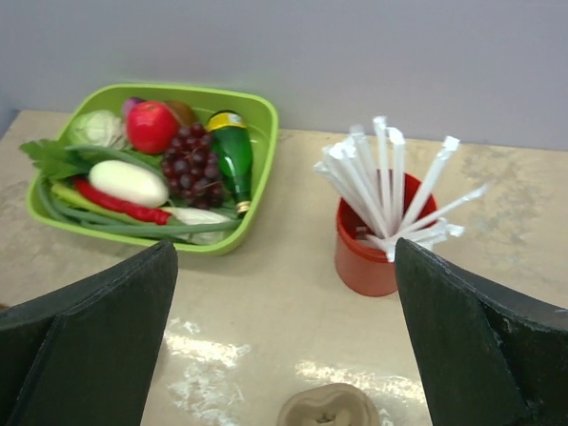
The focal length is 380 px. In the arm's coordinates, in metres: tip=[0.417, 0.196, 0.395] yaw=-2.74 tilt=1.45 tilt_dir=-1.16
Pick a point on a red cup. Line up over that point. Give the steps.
Red cup: at (363, 268)
Spot straight below the gripper: (321, 381)
Error right in the image ≈ 0.057 m
Error up in the image ≈ 0.103 m
Image right, in the arm's axes = (cos(yaw), sin(yaw)) = (cos(-2.74), sin(-2.74)) = (-0.920, -0.391)
Image up, in the arm's axes = (-sin(yaw), cos(yaw)) = (0.391, -0.920)
Move = error right · image right + error up · image up = 0.057 · (-0.920, -0.391) + 0.103 · (0.391, -0.920) = (-0.012, -0.117) m
Target = tip + move = (0.417, 0.196) + (-0.012, -0.117) = (0.405, 0.079) m
Length of the move = √((-0.012)² + (-0.117)²) = 0.118 m
Lined up already (within 0.02 m)? 0.118 ≥ 0.02, so no
